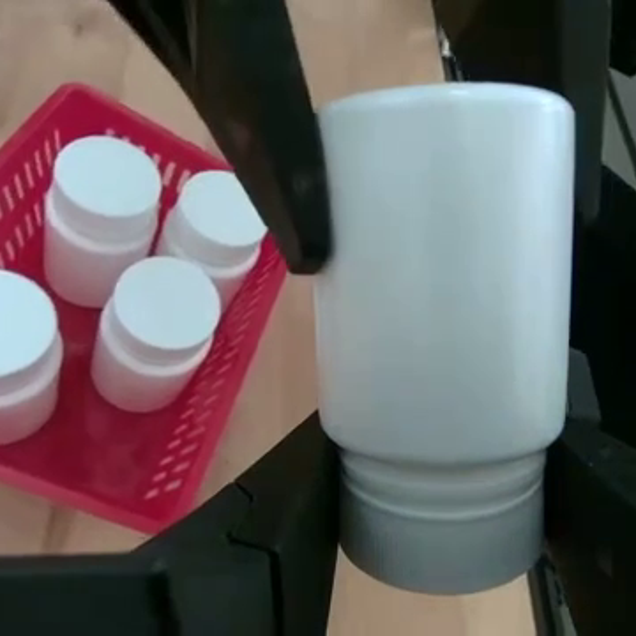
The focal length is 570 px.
The basket is how far from the camera? Approx. 8.9 inches.
Okay, and how long is the white pill bottle at x=444, y=283? Approx. 2.8 inches.
I'd like to know the width of the white pill bottle at x=444, y=283. Approx. 1.5 inches.
Guess how far the white pill bottle at x=444, y=283 is from the lens. Approx. 3.0 inches.
